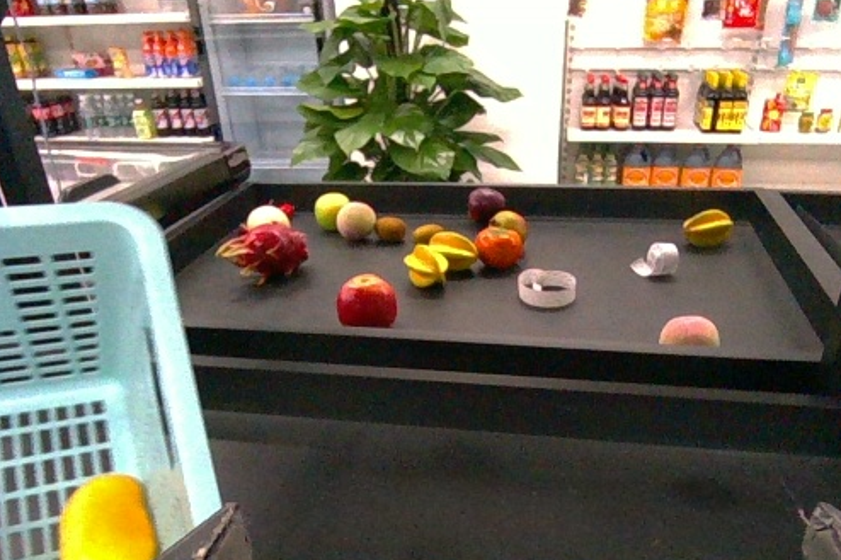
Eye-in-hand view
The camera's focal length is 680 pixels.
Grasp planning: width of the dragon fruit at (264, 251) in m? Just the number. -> 0.123
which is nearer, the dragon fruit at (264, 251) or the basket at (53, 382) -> basket
